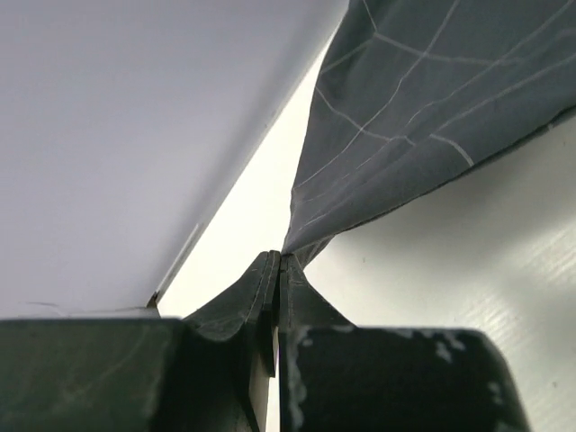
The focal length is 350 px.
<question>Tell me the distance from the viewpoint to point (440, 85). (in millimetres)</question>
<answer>Close to 316 mm.</answer>
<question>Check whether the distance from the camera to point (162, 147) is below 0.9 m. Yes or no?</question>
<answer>Yes.</answer>
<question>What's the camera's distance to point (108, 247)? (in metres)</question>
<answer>It's roughly 0.518 m from the lens.</answer>
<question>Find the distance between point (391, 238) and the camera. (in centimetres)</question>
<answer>About 33.8 cm.</answer>
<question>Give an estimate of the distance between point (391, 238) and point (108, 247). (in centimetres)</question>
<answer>Around 40.9 cm, point to point.</answer>
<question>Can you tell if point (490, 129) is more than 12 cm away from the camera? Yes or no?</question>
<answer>Yes.</answer>
